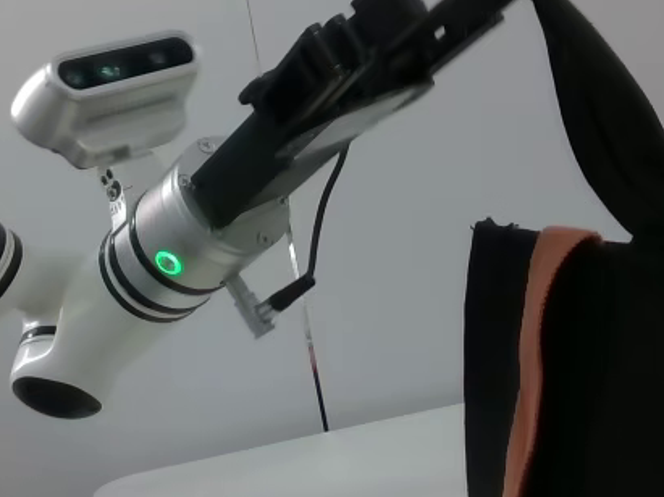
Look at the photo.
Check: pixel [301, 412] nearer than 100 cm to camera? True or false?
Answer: True
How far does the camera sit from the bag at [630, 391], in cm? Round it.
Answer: 30 cm
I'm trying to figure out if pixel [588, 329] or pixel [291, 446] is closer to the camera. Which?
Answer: Pixel [588, 329]
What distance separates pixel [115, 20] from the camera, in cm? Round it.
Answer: 75 cm
